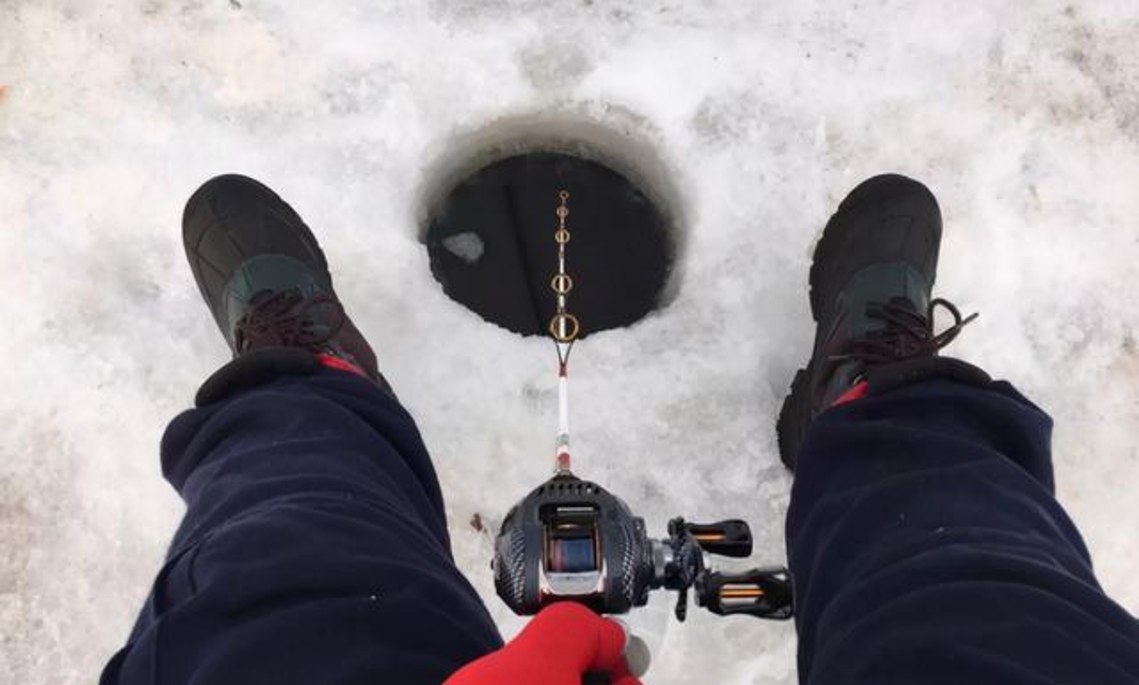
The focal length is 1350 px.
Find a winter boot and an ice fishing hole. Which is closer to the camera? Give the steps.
Winter boot: at (872, 303), depth ≈ 112.4 cm
Ice fishing hole: at (524, 242), depth ≈ 126.3 cm
Compare the depths: 112.4 < 126.3
Closer to the camera: winter boot
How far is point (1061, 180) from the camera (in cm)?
121.8
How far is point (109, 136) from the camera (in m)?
1.207
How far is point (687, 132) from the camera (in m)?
1.213
